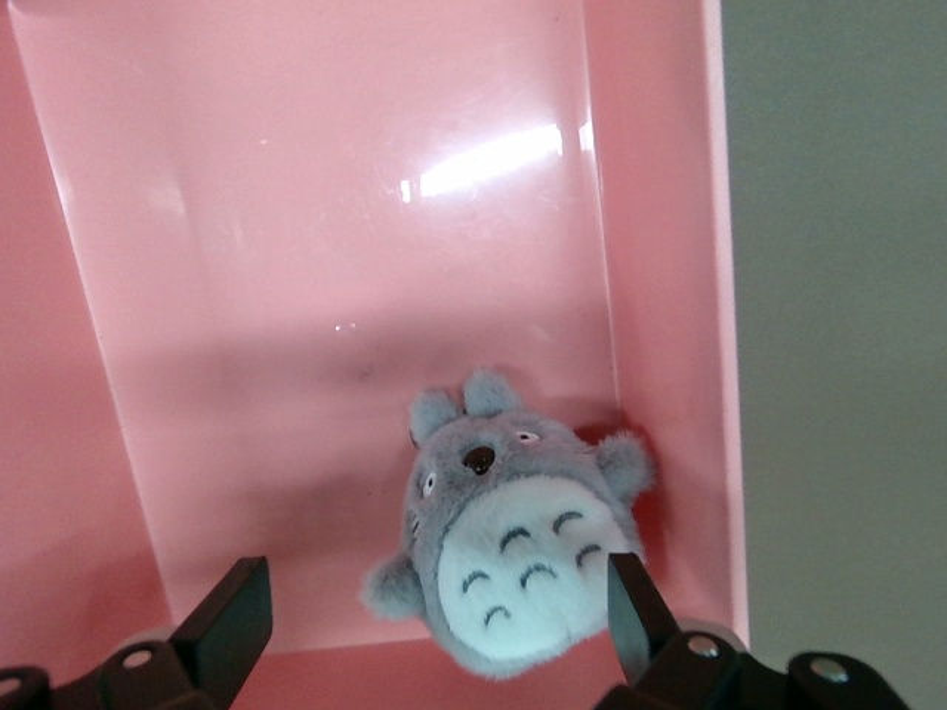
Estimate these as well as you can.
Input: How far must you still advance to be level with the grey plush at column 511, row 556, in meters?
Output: Close to 0.018 meters.
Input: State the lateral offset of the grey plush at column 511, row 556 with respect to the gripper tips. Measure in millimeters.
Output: I'd say 22 millimeters to the right.
